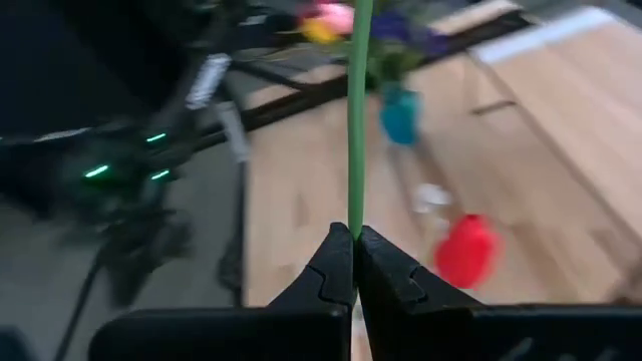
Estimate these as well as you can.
Find the depth of the spot at pixel (586, 258). Give it in centimeters.
43 centimeters.
From where the camera sits, does the spot at pixel (256, 227) lie nearer than the spot at pixel (13, 35)?
Yep.
how much deeper in the frame is the spot at pixel (298, 199) than the spot at pixel (608, 299)
Give it in centimeters.
28 centimeters.
